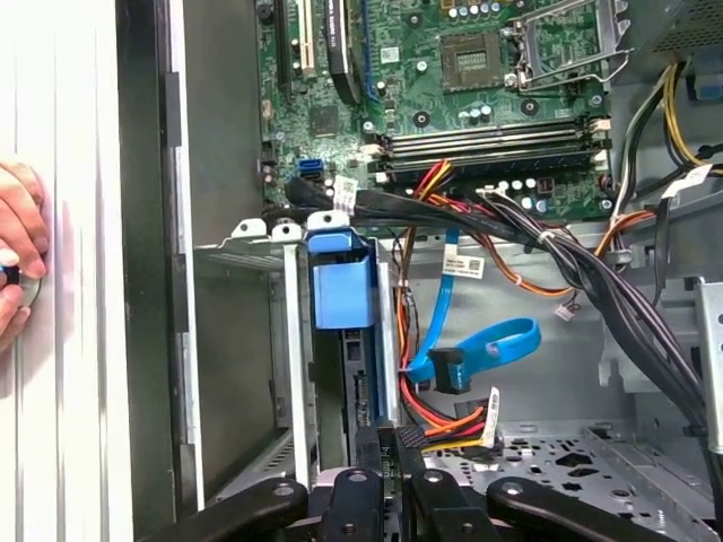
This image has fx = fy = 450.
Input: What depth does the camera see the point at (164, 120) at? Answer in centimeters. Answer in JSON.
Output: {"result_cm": 18.3}
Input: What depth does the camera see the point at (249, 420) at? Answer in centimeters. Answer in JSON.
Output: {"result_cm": 27.5}
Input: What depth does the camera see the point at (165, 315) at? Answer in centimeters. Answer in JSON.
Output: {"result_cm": 17.6}
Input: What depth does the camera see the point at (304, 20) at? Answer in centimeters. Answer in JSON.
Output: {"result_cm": 32.4}
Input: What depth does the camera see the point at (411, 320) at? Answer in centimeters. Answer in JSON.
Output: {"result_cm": 32.5}
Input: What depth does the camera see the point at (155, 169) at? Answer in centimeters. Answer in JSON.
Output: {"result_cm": 17.9}
